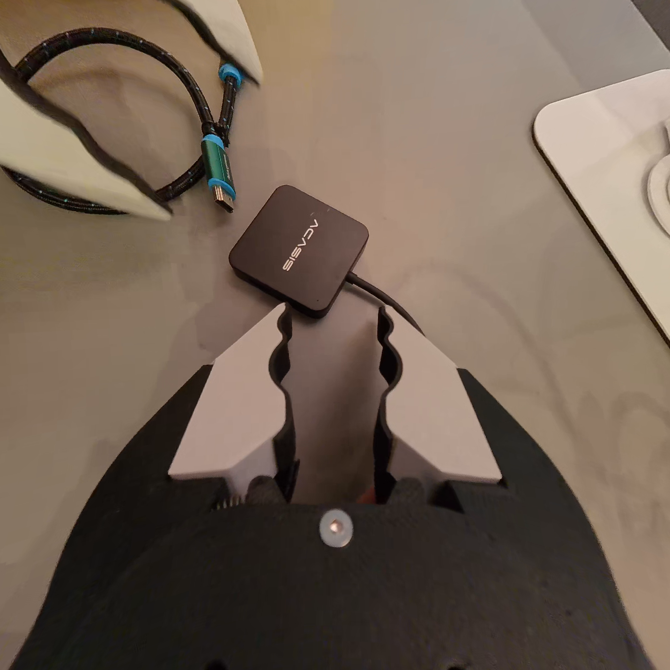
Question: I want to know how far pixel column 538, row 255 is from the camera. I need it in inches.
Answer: The camera is 7.2 inches from pixel column 538, row 255.

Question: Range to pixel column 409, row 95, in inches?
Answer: 8.0 inches or so.

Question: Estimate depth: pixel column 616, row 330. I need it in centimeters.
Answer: It's about 17.6 centimeters away.

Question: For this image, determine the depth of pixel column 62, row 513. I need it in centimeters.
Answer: It's 12.8 centimeters away.

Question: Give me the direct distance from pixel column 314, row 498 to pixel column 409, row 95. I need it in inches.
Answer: My estimate is 10.6 inches.

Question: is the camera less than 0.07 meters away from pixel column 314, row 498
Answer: no

